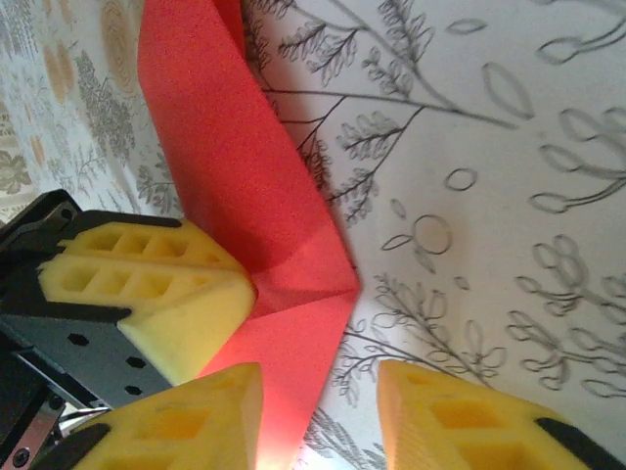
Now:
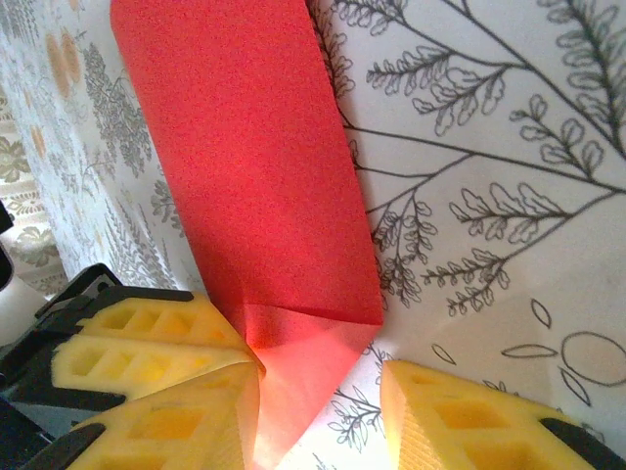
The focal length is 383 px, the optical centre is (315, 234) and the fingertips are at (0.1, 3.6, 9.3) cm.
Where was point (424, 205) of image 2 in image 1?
[322, 142]
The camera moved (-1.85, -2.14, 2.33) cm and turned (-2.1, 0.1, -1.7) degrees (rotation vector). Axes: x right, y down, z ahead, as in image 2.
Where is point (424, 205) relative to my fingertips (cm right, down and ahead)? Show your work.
Match in image 1: (322, 142)
Lens distortion: small
Without the rotation = (322, 142) rotated by (2.1, -0.1, 1.7) degrees = (324, 127)
Shift in x = 324 - 424 = -100 px
Pixels from centre = 324 - 315 = 9 px
Depth = (focal length * move right - pixels from centre * move ahead) / shift = (383 * (-1.85) - 9 * 2.33) / (-100) = (-708.55 - 20.97) / (-100) = -729.52 / (-100) = 7.3 cm
Right of the camera = (x - centre x) * depth / focal length = (424 - 315) * 7.3 / 383 = 2.1 cm
Down from the camera = (y - centre y) * depth / focal length = (205 - 234) * 7.3 / 383 = -0.6 cm
Offset = (right, down, depth) - fingertips = (2.1, -0.6, 7.3) - (0.1, 3.6, 9.3) = (2.0, -4.2, -2.0) cm
If I closed now, would that point be between the fingertips? no
